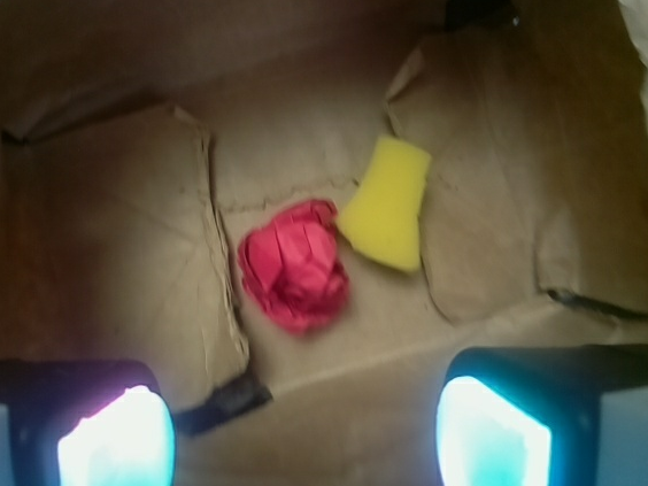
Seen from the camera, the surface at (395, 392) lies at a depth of 189 millimetres.
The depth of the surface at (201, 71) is 195 millimetres.
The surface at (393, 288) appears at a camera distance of 199 millimetres.
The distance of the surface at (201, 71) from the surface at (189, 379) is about 158 millimetres.
